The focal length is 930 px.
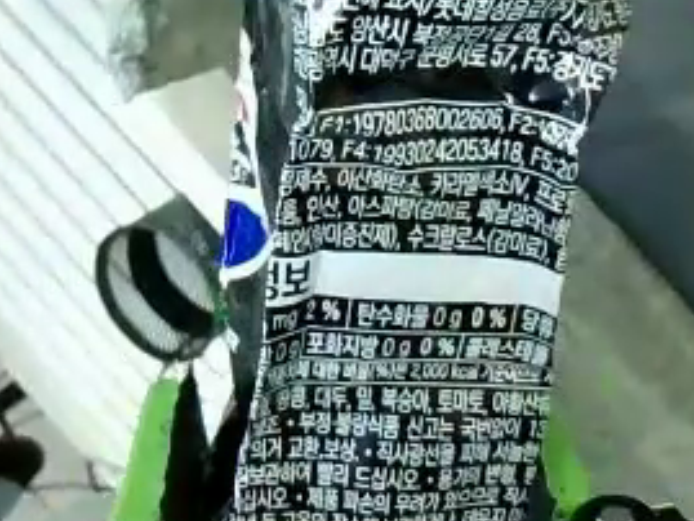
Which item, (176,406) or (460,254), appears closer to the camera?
(460,254)

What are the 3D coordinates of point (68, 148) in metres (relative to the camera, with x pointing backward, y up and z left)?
(-0.615, 0.075, 0.188)

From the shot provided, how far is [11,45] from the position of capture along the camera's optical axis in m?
0.596

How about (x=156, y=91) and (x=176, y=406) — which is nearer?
(x=176, y=406)

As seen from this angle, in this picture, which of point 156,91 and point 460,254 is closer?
point 460,254

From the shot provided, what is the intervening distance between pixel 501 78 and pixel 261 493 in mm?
59

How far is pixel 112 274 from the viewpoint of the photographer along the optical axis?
19.52 inches

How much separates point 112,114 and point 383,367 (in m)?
0.504

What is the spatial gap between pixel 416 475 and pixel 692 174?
0.195 m

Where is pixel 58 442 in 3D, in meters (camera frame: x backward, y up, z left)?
(-0.798, -0.163, 0.254)

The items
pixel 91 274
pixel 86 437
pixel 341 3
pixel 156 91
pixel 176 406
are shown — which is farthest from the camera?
pixel 86 437

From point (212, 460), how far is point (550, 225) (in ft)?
0.179

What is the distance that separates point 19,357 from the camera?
754mm

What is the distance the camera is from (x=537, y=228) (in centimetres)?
11.3

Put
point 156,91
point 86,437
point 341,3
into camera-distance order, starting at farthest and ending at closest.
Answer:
point 86,437 > point 156,91 > point 341,3

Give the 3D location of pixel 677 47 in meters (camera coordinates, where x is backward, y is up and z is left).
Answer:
(-0.262, 0.062, -0.098)

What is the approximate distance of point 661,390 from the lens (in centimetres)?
29.2

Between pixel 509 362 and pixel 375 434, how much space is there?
0.019 meters

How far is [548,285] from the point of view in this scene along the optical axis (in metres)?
0.115

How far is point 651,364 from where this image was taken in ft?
0.962

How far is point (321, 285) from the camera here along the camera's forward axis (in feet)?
0.363

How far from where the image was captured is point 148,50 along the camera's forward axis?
242 millimetres

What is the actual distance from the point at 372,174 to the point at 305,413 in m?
0.031
